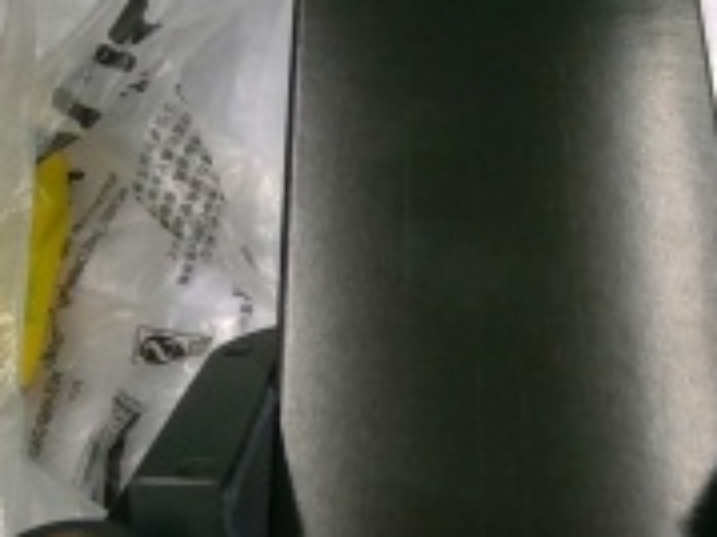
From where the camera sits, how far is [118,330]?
9.53 inches

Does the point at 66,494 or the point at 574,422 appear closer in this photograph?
the point at 574,422

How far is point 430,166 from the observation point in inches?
3.69

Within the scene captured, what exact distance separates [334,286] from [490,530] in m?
0.029

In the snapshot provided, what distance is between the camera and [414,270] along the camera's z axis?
89 millimetres

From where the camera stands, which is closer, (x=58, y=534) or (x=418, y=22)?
(x=58, y=534)

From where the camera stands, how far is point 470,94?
0.097 m

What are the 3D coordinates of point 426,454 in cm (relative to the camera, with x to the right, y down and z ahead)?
(0.7, 1.8, 8.2)

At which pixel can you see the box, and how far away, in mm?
(494,150), 94 mm

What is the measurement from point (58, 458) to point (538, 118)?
0.172 m

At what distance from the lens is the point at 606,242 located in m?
0.089

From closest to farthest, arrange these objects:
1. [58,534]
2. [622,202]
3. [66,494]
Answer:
1. [58,534]
2. [622,202]
3. [66,494]

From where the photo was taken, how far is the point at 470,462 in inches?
3.19

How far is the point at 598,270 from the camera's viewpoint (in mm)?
88

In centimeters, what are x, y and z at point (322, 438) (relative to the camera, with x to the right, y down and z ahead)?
(-0.3, 1.6, 8.3)

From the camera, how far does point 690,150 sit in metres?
0.093

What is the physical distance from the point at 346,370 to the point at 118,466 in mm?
157

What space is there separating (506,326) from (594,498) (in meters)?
0.019
